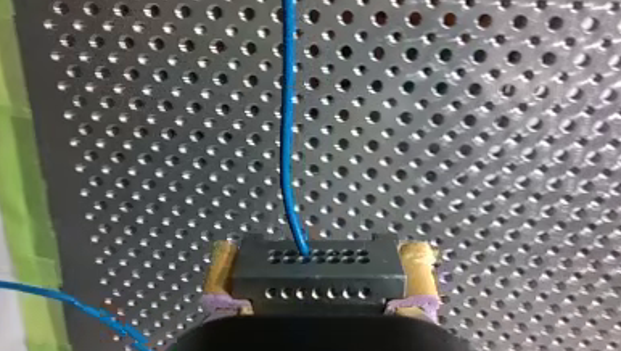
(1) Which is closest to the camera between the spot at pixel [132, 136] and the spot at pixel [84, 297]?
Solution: spot at pixel [132, 136]
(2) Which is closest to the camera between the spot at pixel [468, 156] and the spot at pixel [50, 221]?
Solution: spot at pixel [468, 156]
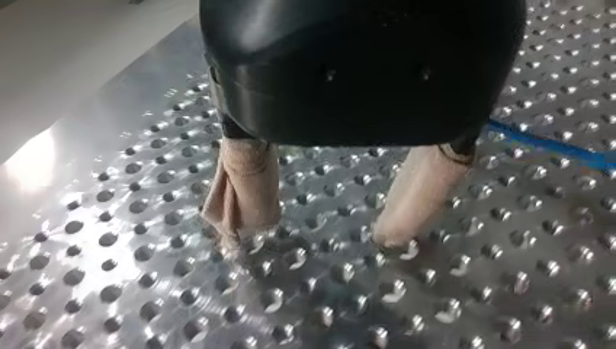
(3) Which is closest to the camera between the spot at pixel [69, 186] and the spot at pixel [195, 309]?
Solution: spot at pixel [195, 309]
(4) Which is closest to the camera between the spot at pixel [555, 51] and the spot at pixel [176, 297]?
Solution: spot at pixel [176, 297]
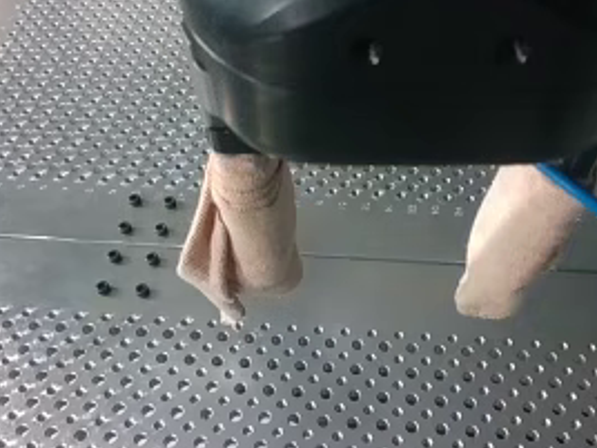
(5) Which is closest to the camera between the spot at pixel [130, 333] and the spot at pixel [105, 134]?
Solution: spot at pixel [130, 333]
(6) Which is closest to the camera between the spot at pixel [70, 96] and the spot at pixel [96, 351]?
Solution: spot at pixel [96, 351]
